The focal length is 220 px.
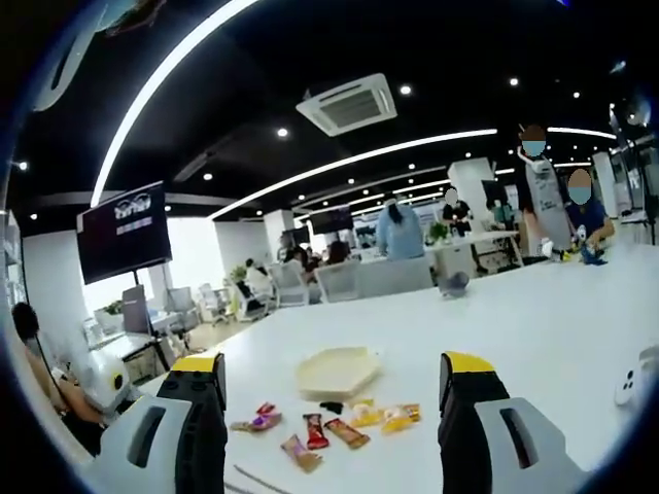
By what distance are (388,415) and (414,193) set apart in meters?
5.748

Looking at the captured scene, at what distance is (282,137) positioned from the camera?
9.913 ft

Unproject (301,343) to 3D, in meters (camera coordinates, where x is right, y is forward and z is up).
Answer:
(-0.119, 0.746, -0.324)

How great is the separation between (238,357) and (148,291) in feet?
15.145

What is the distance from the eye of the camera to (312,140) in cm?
332.5

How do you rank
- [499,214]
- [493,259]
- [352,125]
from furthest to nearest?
[493,259] → [499,214] → [352,125]

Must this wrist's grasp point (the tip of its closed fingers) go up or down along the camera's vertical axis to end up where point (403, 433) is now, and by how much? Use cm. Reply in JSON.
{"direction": "down", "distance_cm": 23.5}

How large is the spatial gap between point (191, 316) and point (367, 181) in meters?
4.773

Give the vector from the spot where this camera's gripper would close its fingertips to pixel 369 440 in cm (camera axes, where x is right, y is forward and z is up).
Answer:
(4.6, 12.7, -24.8)

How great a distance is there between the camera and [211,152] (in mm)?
2858

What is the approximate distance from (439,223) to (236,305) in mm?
3875

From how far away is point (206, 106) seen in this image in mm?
1803

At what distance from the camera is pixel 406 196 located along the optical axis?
5.362 meters

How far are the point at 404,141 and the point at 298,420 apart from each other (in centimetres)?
427.9

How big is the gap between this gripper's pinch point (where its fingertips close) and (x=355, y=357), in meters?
0.477

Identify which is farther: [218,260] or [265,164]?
[218,260]

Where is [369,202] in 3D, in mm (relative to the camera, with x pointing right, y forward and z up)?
(894, 5351, 1327)

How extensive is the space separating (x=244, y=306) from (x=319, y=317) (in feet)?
6.068

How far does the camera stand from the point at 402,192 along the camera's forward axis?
5363 millimetres

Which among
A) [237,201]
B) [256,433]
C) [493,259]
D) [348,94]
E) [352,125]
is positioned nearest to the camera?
[256,433]

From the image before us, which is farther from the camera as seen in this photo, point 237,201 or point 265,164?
point 237,201

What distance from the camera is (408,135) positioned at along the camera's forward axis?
3461mm

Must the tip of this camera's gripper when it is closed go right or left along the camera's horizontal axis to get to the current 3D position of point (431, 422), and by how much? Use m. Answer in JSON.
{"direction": "right", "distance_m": 0.152}

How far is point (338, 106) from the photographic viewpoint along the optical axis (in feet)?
6.371

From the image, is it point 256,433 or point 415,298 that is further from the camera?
point 415,298

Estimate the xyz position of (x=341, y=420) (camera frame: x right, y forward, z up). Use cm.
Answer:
(1.4, 31.2, -30.1)

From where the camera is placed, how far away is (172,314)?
6.039ft
